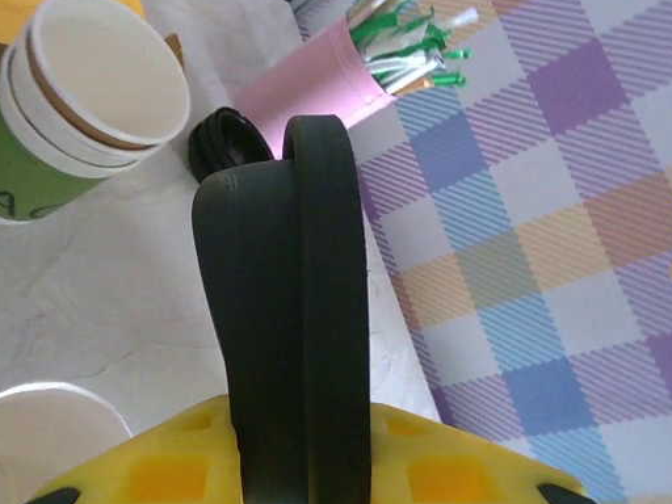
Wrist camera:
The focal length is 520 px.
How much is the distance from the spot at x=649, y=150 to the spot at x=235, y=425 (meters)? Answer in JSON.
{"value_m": 0.666}

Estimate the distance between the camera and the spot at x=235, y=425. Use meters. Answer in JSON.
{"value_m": 0.080}

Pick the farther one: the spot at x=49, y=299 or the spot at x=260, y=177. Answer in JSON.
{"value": "spot at x=49, y=299"}

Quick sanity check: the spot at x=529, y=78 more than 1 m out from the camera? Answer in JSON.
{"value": false}

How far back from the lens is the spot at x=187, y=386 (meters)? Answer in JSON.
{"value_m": 0.390}

